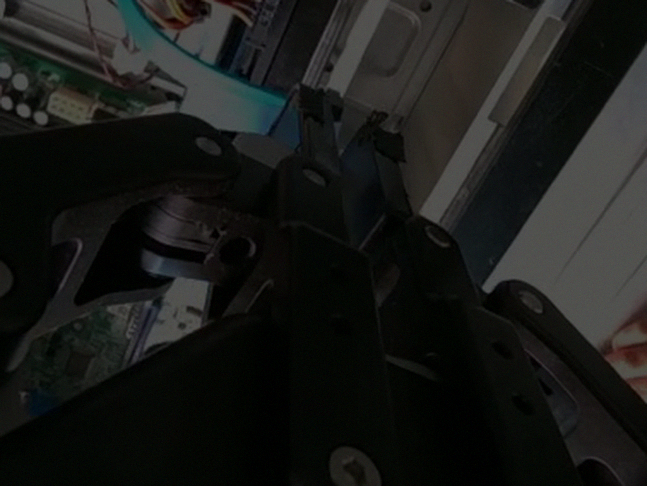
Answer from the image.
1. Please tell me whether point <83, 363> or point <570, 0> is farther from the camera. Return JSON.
{"answer": "point <83, 363>"}
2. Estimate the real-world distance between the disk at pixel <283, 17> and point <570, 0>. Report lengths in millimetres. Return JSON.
{"answer_mm": 77}
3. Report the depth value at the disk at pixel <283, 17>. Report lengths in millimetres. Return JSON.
{"answer_mm": 187}
